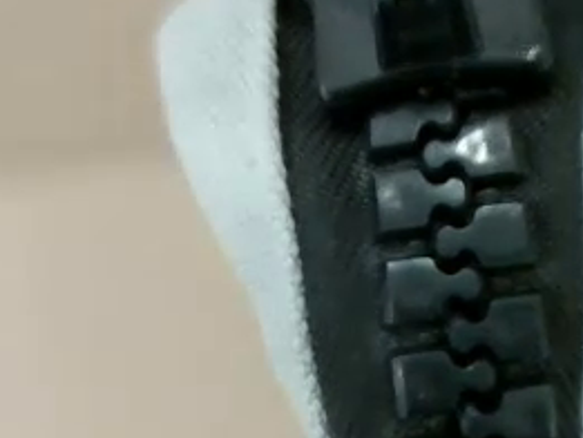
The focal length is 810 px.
what's the real distance point (403,403) to point (271,79)
[1] 1.3 cm [2] 2.2 cm [3] 3.6 cm
[3] 3.6 cm
what's the real distance point (434,43) to point (293,81)
In centimetres, please.
1.6 cm
what's the real distance point (240,331) to point (374,269)
[1] 49.4 cm [2] 13.5 cm [3] 25.8 cm
[3] 25.8 cm
Give me the range from the camera to point (293,81).
[1] 8.5 cm [2] 4.3 cm
[1] 8.5 cm
